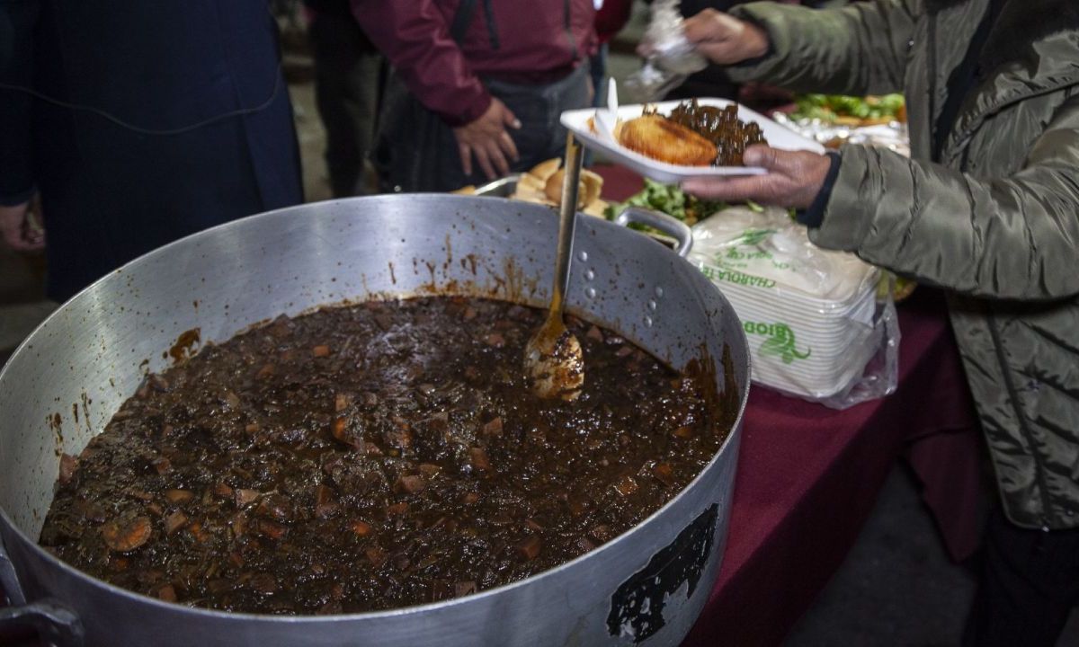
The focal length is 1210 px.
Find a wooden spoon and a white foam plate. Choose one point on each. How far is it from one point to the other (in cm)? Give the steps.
Wooden spoon: pixel (552, 335), depth ≈ 116.9 cm
White foam plate: pixel (671, 169), depth ≈ 103.4 cm
Offset in the image plane ≈ 17.4 cm
Depth offset = 116.9 − 103.4 = 13.5 cm
Distance = √(offset in the image plane² + depth offset²) = √(17.4² + 13.5²) = 22.0 cm
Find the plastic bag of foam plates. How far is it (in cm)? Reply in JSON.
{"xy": [802, 306], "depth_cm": 112.8}
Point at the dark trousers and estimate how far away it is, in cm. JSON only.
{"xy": [436, 142], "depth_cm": 176.1}
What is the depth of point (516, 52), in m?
1.661
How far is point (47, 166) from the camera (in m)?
1.398
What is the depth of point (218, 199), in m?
1.475
